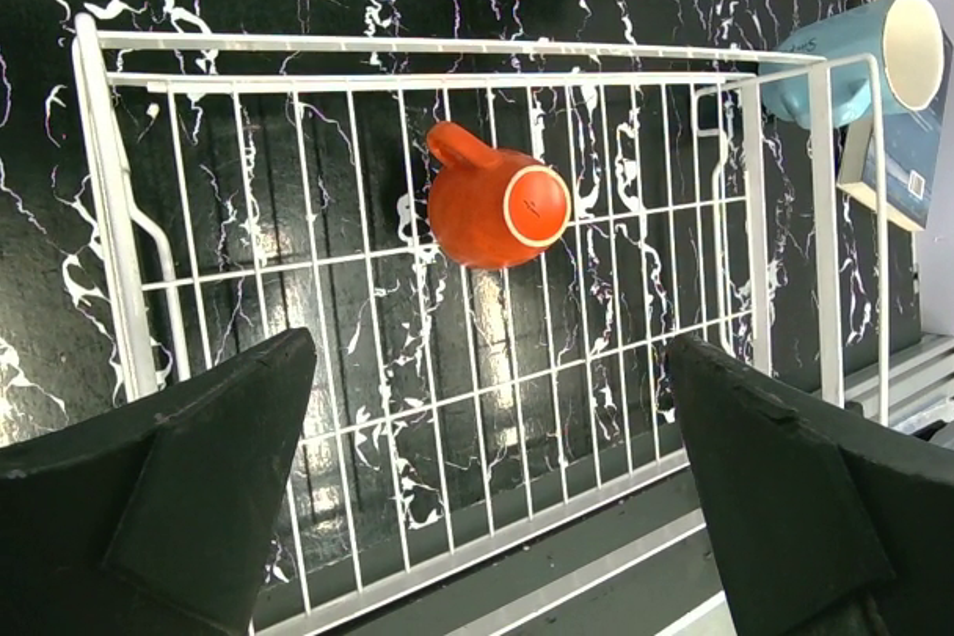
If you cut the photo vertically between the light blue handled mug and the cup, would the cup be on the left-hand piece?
yes

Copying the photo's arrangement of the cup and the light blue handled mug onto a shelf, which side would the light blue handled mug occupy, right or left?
right

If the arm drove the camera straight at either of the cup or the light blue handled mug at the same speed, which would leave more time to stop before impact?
the light blue handled mug

